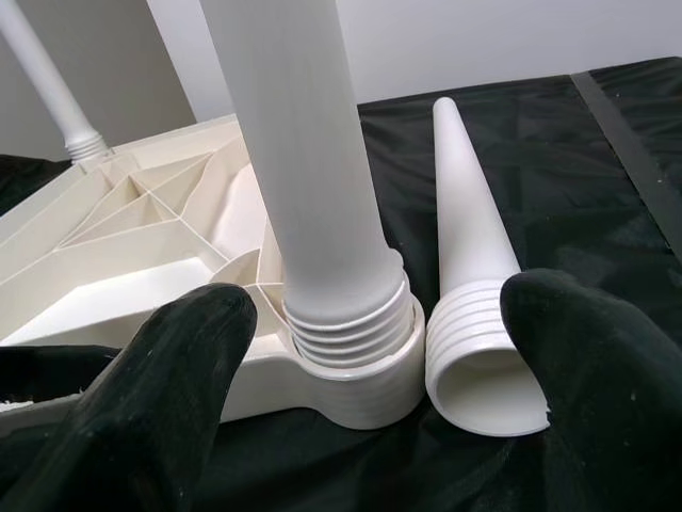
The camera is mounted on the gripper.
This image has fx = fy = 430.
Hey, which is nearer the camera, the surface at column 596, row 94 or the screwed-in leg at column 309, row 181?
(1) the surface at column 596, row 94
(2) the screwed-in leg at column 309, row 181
(2)
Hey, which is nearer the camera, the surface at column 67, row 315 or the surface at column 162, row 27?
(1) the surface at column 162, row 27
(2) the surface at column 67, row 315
(2)
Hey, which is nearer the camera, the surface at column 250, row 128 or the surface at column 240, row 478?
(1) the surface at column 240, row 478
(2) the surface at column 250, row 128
(2)
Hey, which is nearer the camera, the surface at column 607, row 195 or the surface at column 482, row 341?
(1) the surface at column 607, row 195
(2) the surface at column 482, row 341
(2)
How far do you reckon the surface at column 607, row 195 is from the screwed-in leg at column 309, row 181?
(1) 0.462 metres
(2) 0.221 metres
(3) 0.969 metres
(2)
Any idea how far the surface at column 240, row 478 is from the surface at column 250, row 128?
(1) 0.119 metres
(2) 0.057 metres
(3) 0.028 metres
(1)
